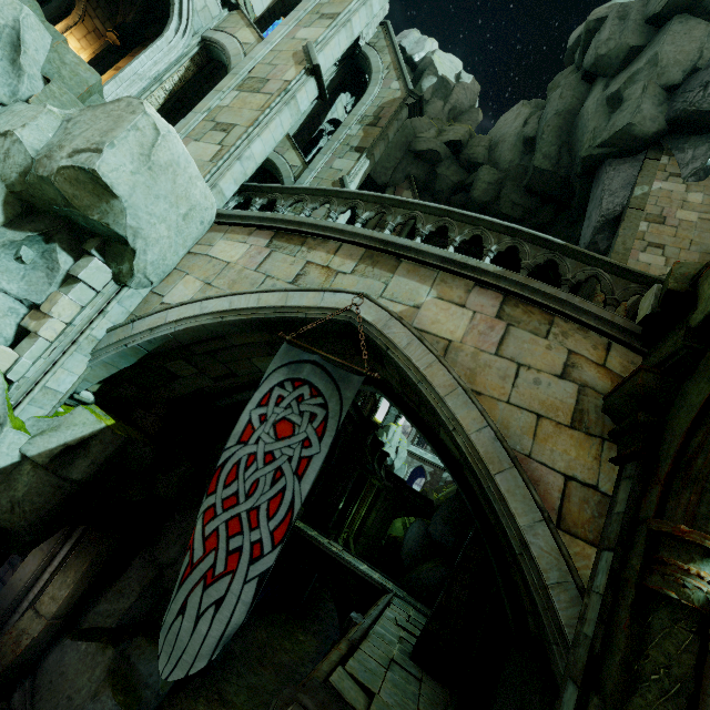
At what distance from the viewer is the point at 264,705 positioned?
43.4ft

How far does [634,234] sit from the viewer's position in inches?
430

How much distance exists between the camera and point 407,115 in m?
15.5

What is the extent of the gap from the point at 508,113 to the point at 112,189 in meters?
24.4

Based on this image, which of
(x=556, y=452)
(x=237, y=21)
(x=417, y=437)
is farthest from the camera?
(x=417, y=437)

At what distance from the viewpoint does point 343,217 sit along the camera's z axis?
13227 millimetres

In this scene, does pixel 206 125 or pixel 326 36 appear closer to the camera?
pixel 206 125

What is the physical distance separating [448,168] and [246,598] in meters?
23.3

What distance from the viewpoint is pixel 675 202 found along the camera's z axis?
11055mm

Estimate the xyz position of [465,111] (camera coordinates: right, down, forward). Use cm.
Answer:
(772, -1702, 2481)

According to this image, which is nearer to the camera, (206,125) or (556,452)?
(556,452)

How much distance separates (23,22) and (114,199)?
13.4 feet

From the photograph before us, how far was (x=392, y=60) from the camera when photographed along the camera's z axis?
55.4 ft

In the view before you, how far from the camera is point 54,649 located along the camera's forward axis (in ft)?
29.3

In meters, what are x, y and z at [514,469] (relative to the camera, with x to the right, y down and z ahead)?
(2.05, 1.48, 4.57)

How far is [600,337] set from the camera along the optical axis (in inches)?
205

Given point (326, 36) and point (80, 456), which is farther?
point (326, 36)

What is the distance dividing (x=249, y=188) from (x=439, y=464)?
50143 mm

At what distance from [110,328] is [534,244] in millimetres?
8353

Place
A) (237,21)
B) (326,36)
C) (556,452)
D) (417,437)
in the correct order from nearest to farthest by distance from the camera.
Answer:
(556,452), (326,36), (237,21), (417,437)

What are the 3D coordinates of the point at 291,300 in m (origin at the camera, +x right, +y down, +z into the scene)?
(-1.19, -1.02, 6.60)

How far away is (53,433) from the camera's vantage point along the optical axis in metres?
6.44

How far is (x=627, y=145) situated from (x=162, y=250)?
50.6ft
